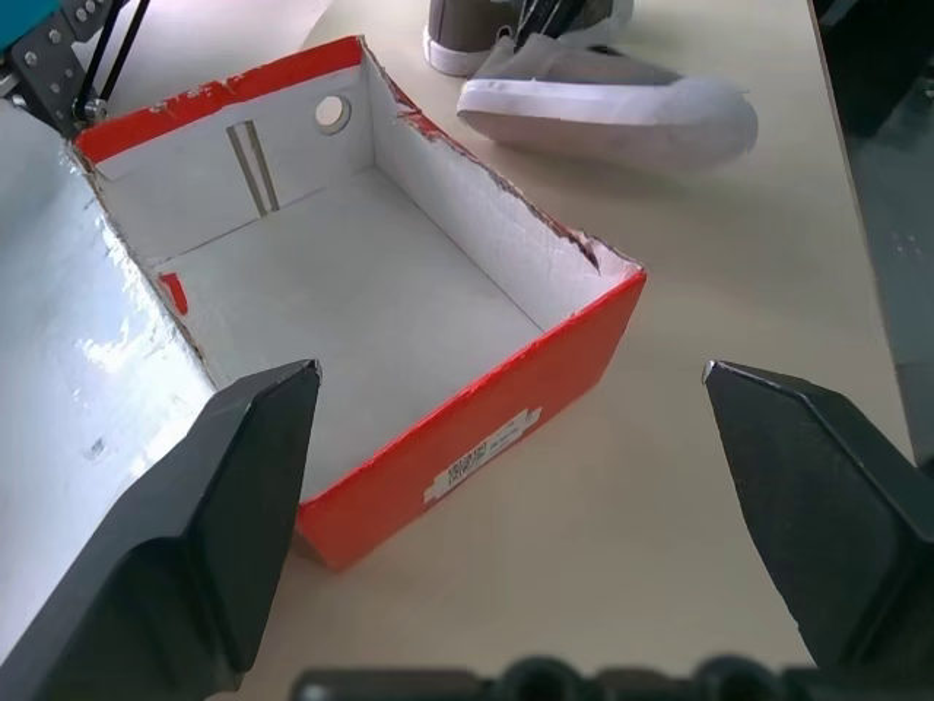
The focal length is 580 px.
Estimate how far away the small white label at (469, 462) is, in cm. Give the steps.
Actual size ≈ 5.8 cm
Endpoints: (425, 497), (540, 409)
Apparent size = sqrt((540 - 425)^2 + (497 - 409)^2) = 145 px
Depth = focal length * actual size / apparent size = 580 * 5.8 / 145 = 23.2 cm
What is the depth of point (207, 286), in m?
0.298
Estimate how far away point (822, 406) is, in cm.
7.5
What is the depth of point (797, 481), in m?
0.077
